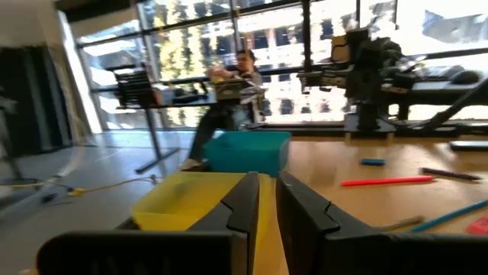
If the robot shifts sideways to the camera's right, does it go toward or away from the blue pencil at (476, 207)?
toward

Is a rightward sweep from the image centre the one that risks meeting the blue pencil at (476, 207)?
yes

